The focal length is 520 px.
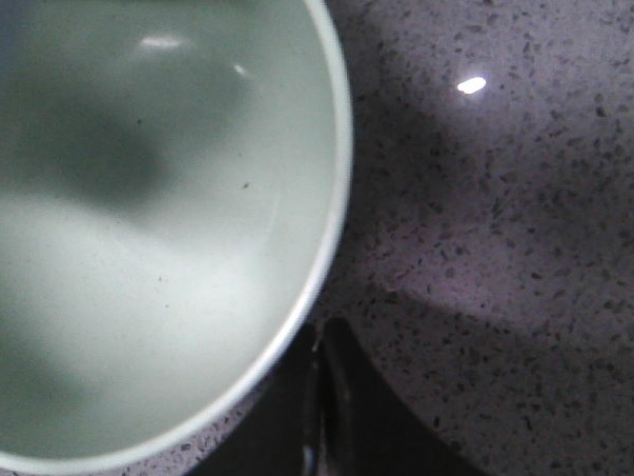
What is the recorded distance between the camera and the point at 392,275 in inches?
5.83

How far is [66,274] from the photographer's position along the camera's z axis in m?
0.156

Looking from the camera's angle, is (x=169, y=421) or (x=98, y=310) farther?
(x=98, y=310)

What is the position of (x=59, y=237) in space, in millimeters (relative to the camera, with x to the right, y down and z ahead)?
(-79, 0, 160)

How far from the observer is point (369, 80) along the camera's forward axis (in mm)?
154

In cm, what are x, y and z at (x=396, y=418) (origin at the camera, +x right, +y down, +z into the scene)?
(1.2, 2.6, 7.6)

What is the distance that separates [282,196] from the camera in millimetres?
147

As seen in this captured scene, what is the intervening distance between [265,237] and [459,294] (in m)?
0.057

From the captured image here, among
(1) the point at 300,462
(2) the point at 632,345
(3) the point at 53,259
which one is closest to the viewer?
(1) the point at 300,462

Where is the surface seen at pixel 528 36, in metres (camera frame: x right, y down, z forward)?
(0.059, -0.056, 0.144)

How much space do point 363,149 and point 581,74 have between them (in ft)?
0.204

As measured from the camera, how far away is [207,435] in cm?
15.8

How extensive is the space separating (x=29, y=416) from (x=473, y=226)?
12.1cm

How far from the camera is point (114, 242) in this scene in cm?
16.0

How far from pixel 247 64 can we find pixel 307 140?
0.106 ft

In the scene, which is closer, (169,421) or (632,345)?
(169,421)

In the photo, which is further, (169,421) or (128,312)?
(128,312)

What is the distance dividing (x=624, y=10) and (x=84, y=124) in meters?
0.159

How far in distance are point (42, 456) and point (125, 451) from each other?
0.066 feet

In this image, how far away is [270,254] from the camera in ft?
0.477

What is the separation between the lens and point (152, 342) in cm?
14.4

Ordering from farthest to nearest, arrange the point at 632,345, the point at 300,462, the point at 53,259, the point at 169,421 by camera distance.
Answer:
1. the point at 53,259
2. the point at 632,345
3. the point at 169,421
4. the point at 300,462

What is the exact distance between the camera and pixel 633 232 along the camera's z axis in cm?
13.4
